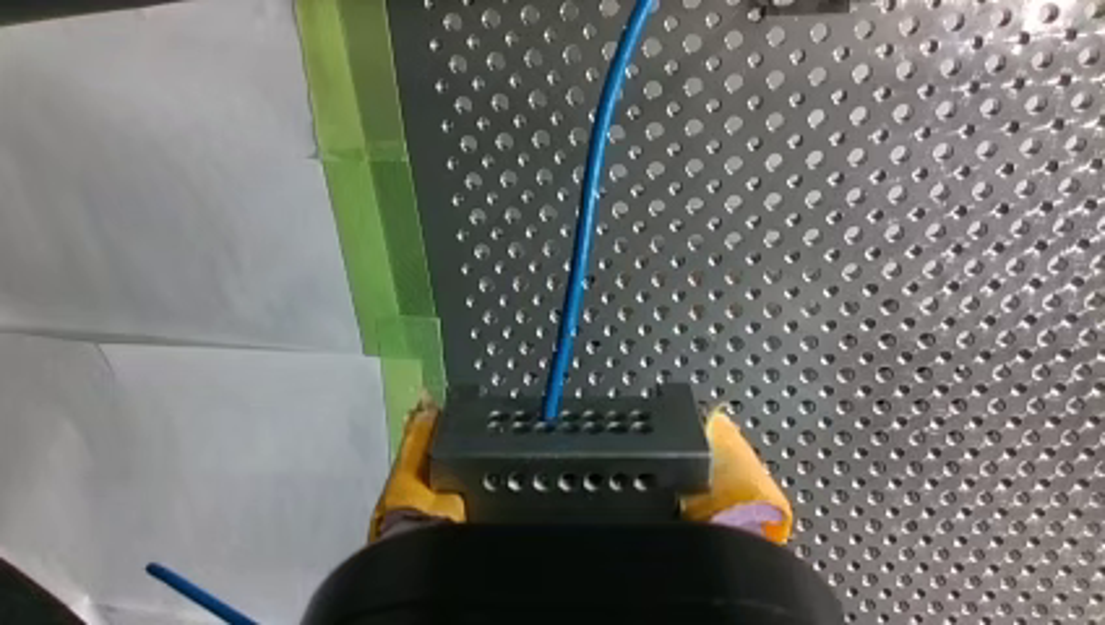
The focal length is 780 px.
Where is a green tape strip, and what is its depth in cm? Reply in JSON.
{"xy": [397, 259], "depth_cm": 45.5}
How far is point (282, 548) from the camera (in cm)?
56.7
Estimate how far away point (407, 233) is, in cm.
44.7
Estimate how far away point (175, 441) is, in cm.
54.2
